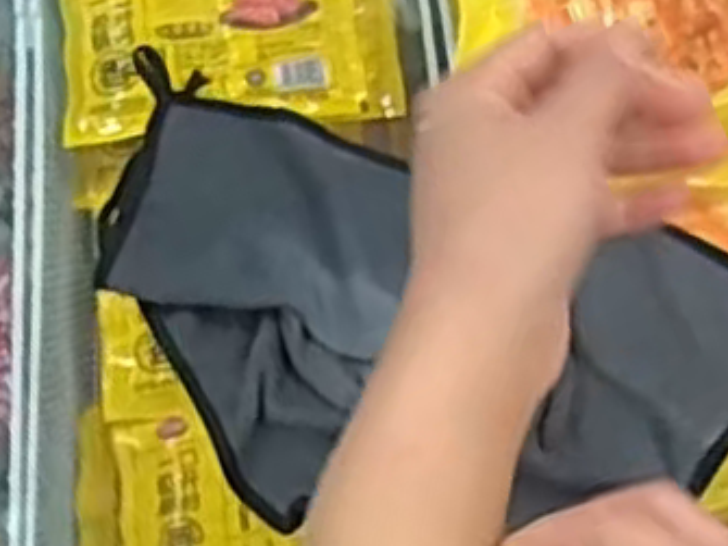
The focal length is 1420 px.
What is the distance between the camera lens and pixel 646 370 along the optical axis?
0.674 meters

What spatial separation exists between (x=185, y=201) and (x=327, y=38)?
1.057 feet

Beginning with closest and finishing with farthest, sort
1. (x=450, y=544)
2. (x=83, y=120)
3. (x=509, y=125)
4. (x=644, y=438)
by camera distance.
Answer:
1. (x=450, y=544)
2. (x=509, y=125)
3. (x=644, y=438)
4. (x=83, y=120)

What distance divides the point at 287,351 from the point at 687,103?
27.7 centimetres

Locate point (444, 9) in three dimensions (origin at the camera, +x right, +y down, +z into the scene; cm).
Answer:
(5.5, -18.0, 96.1)

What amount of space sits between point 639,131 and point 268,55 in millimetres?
539

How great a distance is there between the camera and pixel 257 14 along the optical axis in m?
0.985

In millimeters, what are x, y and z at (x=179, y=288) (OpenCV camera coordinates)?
(-88, 7, 684)

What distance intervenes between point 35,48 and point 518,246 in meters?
0.658

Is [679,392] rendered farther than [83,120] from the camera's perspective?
No

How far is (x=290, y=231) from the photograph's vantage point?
27.51 inches

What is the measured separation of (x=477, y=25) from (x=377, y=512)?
2.006 ft

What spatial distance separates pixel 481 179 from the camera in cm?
40.9

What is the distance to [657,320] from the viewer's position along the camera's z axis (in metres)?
0.682

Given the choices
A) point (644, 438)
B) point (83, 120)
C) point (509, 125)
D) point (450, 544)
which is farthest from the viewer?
point (83, 120)

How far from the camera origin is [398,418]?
381 mm

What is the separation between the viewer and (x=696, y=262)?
68.7cm

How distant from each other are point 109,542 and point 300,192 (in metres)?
0.327

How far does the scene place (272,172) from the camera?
70.9cm

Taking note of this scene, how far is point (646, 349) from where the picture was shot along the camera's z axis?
678mm

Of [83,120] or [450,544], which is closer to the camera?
[450,544]

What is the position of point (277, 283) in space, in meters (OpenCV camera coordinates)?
(-0.041, 0.005, 0.682)

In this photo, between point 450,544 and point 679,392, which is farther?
point 679,392
